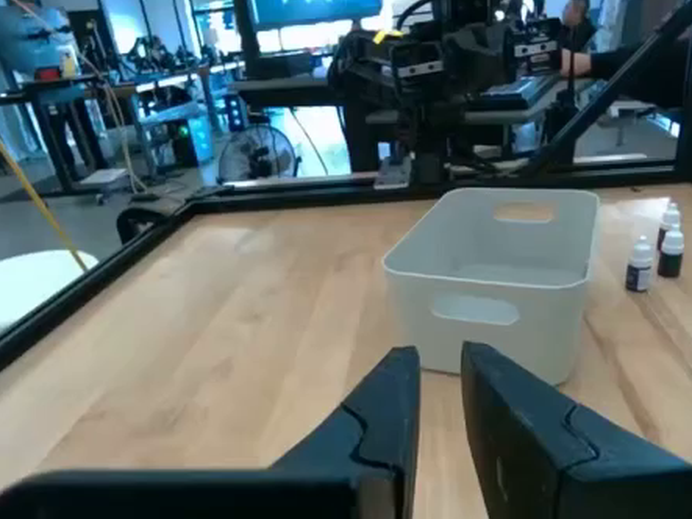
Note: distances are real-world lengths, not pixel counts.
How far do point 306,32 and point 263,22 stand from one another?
0.14 m

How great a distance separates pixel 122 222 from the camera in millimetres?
753

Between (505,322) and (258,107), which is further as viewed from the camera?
(258,107)

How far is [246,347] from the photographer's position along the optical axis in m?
0.44

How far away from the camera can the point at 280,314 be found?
48.3cm

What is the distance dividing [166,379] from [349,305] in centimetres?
16.9

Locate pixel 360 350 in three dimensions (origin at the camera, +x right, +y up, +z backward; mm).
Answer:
(12, -74, -409)

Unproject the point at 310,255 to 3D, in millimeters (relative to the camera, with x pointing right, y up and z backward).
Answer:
(-41, 4, -608)

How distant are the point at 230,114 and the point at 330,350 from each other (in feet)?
12.84

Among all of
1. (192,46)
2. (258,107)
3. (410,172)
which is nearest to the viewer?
(410,172)

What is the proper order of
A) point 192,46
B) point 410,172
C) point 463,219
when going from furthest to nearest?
point 192,46 → point 410,172 → point 463,219

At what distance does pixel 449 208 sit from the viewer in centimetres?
47.9

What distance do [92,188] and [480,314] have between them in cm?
415.1

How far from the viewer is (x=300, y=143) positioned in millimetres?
3636

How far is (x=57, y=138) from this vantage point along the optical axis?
12.248ft

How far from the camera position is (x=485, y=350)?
98mm

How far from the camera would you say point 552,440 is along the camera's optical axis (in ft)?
0.20

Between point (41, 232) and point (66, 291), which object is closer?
point (66, 291)

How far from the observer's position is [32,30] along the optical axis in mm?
3537

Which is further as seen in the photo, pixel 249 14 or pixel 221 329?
pixel 249 14

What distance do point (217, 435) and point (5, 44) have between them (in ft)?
13.56

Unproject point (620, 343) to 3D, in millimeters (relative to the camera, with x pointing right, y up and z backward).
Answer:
(210, -64, -368)

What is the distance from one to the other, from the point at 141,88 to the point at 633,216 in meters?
3.59
